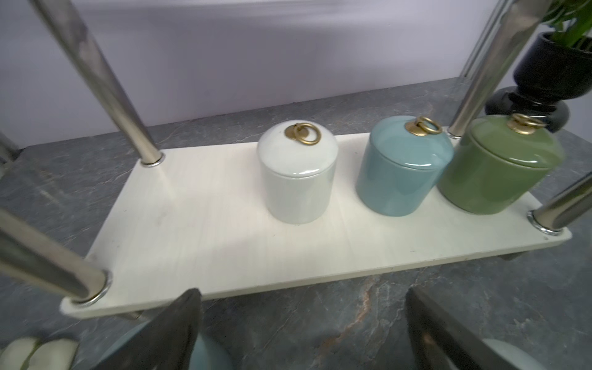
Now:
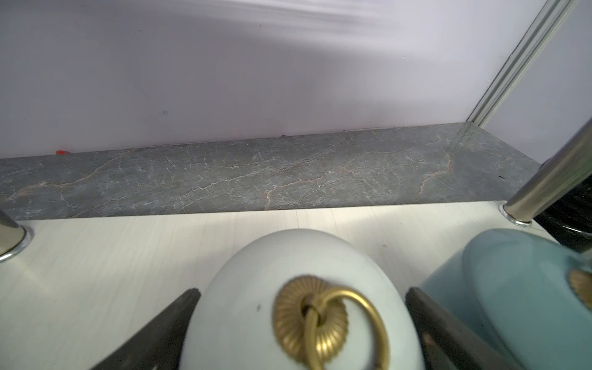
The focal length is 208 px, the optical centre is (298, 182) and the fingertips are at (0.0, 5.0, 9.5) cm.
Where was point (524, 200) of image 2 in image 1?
[458, 119]
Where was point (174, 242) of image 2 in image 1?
[234, 156]
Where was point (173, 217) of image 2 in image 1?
[231, 145]
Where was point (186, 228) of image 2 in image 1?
[240, 149]
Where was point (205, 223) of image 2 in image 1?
[249, 148]
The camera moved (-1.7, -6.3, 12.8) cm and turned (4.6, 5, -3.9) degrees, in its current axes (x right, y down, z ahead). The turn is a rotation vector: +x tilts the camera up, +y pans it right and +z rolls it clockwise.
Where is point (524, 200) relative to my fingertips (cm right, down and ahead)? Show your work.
In image 1: (458, 119)
Lens distortion: small
With the camera's turn undone = (458, 119) rotated by (-4.6, -5, 3.9) degrees = (431, 149)
Parallax in x = 431 - 524 = -93 px
Pixels from centre = 431 - 298 = 133 px
Depth = (focal length * move right - pixels from centre * move ahead) / parallax = (208 * (-1.7) - 133 * 12.8) / (-93) = (-353.6 - 1702.4) / (-93) = -2056 / (-93) = 22.1 cm
Right of the camera = (x - centre x) * depth / focal length = (524 - 298) * 22.1 / 208 = 24.0 cm
Down from the camera = (y - centre y) * depth / focal length = (200 - 182) * 22.1 / 208 = 1.9 cm
From the fingertips = (right, down, depth) - fingertips = (24.0, 1.9, 22.1) - (0.0, 5.0, 9.5) = (24.0, -3.1, 12.6) cm
Would closing now pinch that exact spot? no
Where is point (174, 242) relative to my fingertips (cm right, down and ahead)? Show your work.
In image 1: (234, 156)
Lens distortion: small, but non-square pixels can throw off triangulation
Depth by eye ~ 16.2 cm
Right of the camera ~ -9.7 cm
Down from the camera ~ 4.4 cm
From the fingertips = (right, down, depth) - fingertips = (-9.7, 4.4, 16.2) - (0.0, 5.0, 9.5) = (-9.7, -0.6, 6.7) cm
Would closing now pinch that exact spot? no
